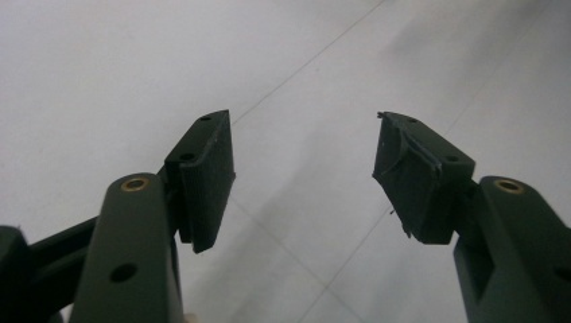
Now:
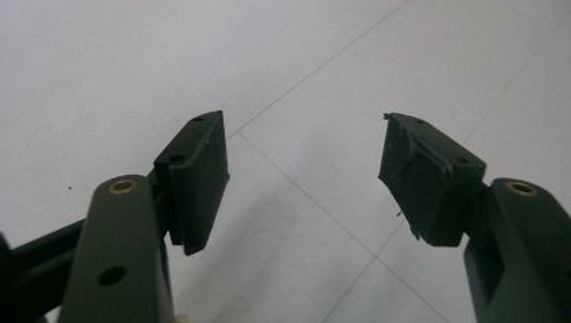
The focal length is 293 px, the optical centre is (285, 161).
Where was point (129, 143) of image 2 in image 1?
[83, 175]
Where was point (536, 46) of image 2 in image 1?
[507, 50]
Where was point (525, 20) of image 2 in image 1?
[496, 23]
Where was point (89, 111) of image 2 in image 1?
[43, 143]
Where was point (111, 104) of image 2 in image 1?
[66, 135]
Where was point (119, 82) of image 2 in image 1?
[75, 111]
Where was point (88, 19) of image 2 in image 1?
[47, 46]
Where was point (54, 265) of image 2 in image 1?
on the gripper
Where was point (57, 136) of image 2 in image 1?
[9, 171]
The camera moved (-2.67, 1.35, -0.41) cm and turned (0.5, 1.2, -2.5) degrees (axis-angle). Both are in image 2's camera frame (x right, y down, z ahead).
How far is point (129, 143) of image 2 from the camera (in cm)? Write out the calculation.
Same point in image 1: (83, 175)
Lens distortion: small
Corrected for the turn = (83, 175) rotated by (-0.5, -1.2, 2.5) degrees = (73, 169)
Shift in x = 73 - 129 = -56 px
Pixels from centre = 73 - 285 = -212 px
Depth = (focal length * move right - pixels from centre * move ahead) / shift = (293 * (-2.67) - (-212) * (-0.41)) / (-56) = (-782.31 - 86.92) / (-56) = -869.23 / (-56) = 15.5 cm
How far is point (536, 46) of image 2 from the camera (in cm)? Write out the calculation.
Same point in image 1: (507, 50)
Lens distortion: small
Corrected for the turn = (507, 50) rotated by (-0.5, -1.2, 2.5) degrees = (501, 64)
Shift in x = 501 - 536 = -35 px
Pixels from centre = 501 - 285 = 216 px
Depth = (focal length * move right - pixels from centre * move ahead) / shift = (293 * (-2.67) - 216 * (-0.41)) / (-35) = (-782.31 - (-88.56)) / (-35) = -693.75 / (-35) = 19.8 cm
